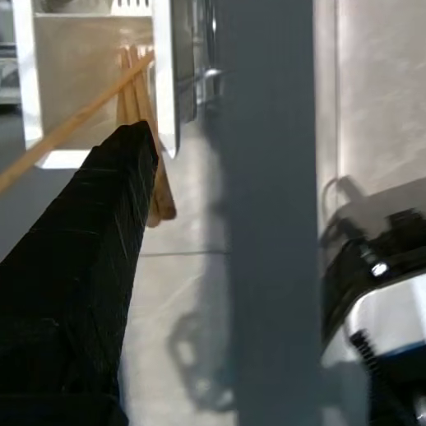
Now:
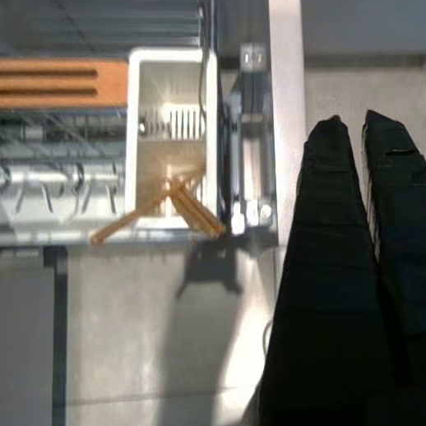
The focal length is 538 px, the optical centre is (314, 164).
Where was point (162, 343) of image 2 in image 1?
[211, 199]
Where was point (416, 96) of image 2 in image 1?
out of view
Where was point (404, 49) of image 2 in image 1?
out of view
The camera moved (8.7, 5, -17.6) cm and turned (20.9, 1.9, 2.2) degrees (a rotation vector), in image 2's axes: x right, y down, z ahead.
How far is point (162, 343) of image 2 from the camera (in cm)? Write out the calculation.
In image 1: (211, 199)
Lens distortion: small
Corrected for the turn = (211, 199) rotated by (-20.9, -1.9, -2.2) degrees = (187, 417)
Disparity in y = 417 - 343 = 74 px
Pixels from centre = 417 - 164 = 253 px
Depth = (focal length * move down - pixels from centre * move ahead) / disparity = (538 * 5 - 253 * (-17.6)) / 74 = (2690 - (-4452.8)) / 74 = 7142.8 / 74 = 96.5 cm
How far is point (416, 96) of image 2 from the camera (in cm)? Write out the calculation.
In image 1: out of view, so can't triangulate
Depth by eye ≈ 109.0 cm
